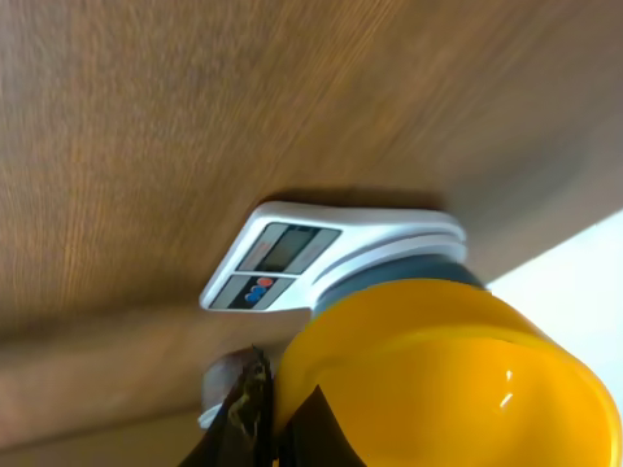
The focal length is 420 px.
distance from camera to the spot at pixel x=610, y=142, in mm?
346 mm
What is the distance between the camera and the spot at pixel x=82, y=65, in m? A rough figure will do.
0.15 m
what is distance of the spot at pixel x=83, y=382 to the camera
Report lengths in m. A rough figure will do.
0.51 m
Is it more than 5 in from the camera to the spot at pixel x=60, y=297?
yes
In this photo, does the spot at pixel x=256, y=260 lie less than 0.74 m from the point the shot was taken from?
yes
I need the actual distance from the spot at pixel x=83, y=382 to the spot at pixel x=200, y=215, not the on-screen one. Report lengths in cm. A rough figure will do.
38 cm
